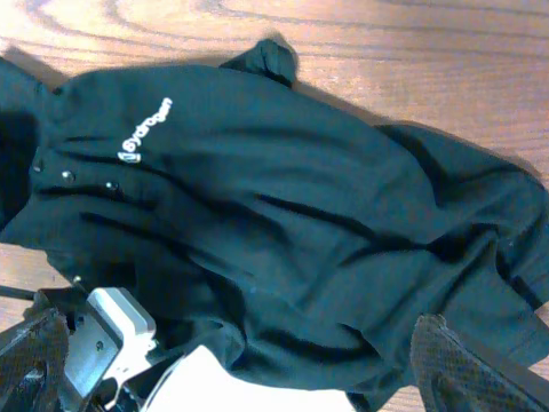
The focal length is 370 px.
Which of these two is further from the camera: the surface at (15, 287), the surface at (430, 160)? Tell me briefly.
the surface at (15, 287)

Give me the depth of the surface at (477, 23). Tell me briefly.
The depth is 0.318 metres.

What depth does the camera see the surface at (321, 337) at? Tell me briefly.
About 0.330 metres.

Less than 0.2 metres between the lens and the surface at (157, 220)? Answer yes or no.
no

